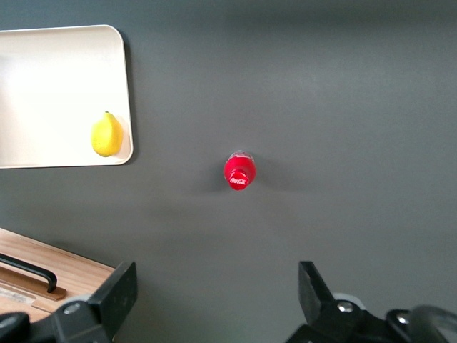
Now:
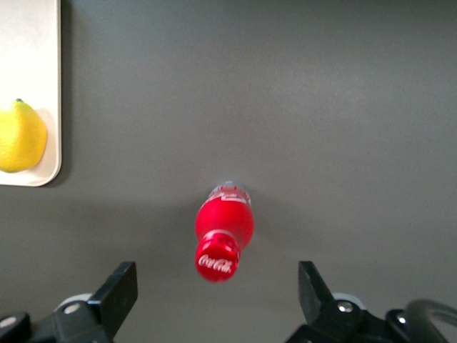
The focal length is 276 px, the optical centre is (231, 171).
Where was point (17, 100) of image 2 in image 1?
[106, 112]
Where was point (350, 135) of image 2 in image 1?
[313, 113]
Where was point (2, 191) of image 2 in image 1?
[98, 169]
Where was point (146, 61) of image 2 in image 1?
[179, 78]
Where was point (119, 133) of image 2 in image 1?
[167, 126]
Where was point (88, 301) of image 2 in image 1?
on the gripper
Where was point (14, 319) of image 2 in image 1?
on the gripper
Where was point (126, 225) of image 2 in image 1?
[177, 183]
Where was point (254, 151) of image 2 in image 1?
[253, 130]
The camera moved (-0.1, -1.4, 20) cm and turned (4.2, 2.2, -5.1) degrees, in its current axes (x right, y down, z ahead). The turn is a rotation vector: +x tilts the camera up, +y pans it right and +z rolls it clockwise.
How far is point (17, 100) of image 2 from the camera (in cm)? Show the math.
In image 1: (106, 112)
Lens distortion: small
With the camera's turn undone = (106, 112) rotated by (-4.2, -2.2, 5.1) degrees = (100, 121)
Shift in x = 100 - 17 = 83 px
Pixels from centre = 100 - 231 = -131 px
Depth = (focal length * move right - pixels from centre * move ahead) / shift = (276 * (-0.1) - (-131) * 20) / 83 = (-27.6 - (-2620)) / 83 = 2592.4 / 83 = 31.2 cm
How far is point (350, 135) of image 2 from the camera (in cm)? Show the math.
In image 1: (313, 113)
Lens distortion: small
With the camera's turn undone = (313, 113) rotated by (-4.2, -2.2, 5.1) degrees = (305, 141)
Shift in x = 305 - 350 = -45 px
Pixels from centre = 305 - 231 = 74 px
Depth = (focal length * move right - pixels from centre * move ahead) / shift = (276 * (-0.1) - 74 * 20) / (-45) = (-27.6 - 1480) / (-45) = -1507.6 / (-45) = 33.5 cm
